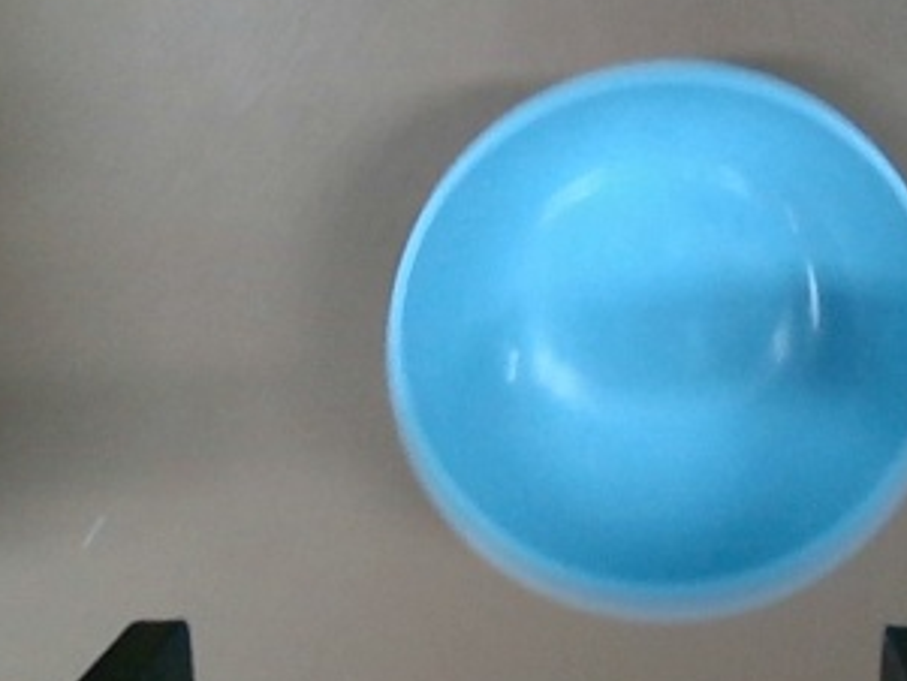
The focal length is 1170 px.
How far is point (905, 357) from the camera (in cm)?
29.2
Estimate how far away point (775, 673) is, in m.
0.349
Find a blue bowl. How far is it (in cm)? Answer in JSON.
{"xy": [670, 332], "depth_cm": 31.1}
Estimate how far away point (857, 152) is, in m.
0.276
